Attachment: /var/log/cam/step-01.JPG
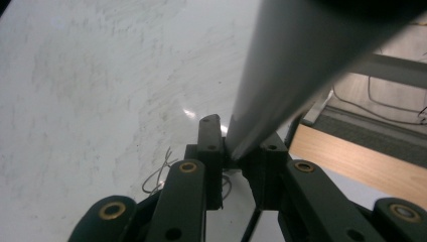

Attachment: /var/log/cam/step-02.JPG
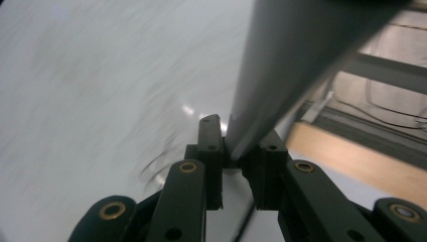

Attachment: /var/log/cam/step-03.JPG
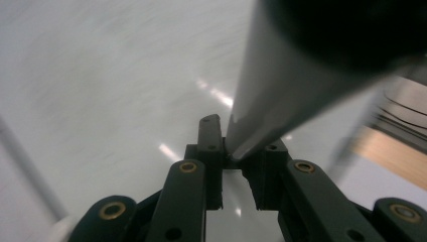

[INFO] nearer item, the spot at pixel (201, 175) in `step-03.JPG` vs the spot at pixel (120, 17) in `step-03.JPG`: the spot at pixel (201, 175) in `step-03.JPG`
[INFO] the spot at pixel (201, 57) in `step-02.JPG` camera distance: 0.150 metres
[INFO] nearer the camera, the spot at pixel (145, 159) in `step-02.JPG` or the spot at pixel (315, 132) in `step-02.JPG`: the spot at pixel (145, 159) in `step-02.JPG`
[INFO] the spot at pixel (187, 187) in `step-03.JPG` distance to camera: 0.063 metres
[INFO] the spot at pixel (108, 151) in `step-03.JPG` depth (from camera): 0.154 metres
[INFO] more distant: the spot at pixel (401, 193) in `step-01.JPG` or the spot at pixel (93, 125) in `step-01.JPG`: the spot at pixel (401, 193) in `step-01.JPG`
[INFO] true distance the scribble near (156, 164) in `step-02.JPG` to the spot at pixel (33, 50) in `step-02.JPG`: 0.203 metres
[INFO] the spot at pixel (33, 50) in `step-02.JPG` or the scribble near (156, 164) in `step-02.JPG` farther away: the spot at pixel (33, 50) in `step-02.JPG`
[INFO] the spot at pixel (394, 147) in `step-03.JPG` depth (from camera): 0.304 metres
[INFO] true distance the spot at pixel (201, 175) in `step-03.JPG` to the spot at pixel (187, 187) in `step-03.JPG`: 0.006 metres
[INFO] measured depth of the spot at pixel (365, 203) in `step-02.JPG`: 0.242 metres
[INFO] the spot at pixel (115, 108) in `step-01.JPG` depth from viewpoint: 0.167 metres
